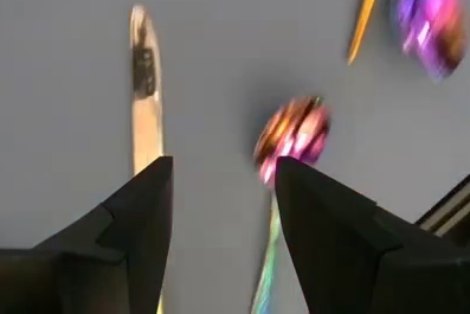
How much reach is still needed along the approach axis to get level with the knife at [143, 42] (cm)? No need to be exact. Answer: 11 centimetres.
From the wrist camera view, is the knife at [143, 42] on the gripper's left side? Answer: Yep.
